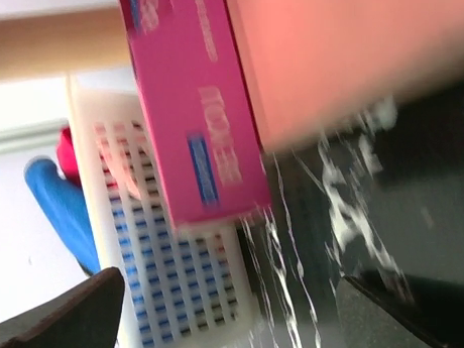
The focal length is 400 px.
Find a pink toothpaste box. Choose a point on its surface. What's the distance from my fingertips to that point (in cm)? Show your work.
Where the fingertips would meet: pixel (226, 284), depth ≈ 14.9 cm
Pink toothpaste box: pixel (194, 98), depth ≈ 14.4 cm
Forward = object depth - fingertip depth = 14.4 - 14.9 = -0.5 cm
Right of the fingertips ≈ -1.2 cm
Down from the fingertips ≈ -6.9 cm
Total distance = √(forward² + right² + down²) = √((-0.5)² + (-1.2)² + (-6.9)²) = 7.0 cm
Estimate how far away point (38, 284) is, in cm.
64.0
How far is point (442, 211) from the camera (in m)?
0.094
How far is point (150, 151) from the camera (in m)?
0.295
